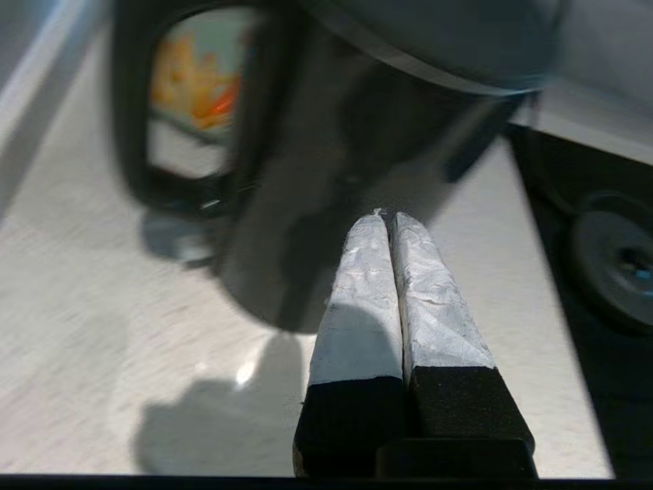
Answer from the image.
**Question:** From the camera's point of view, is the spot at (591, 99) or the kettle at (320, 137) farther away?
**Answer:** The spot at (591, 99).

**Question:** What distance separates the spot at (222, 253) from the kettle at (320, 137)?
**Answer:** 138 mm.

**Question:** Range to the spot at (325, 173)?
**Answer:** 206 mm.

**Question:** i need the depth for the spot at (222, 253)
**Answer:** 301 mm.

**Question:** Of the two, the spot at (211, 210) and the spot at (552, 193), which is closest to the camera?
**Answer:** The spot at (211, 210).

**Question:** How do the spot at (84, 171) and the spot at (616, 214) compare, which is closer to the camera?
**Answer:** The spot at (84, 171).

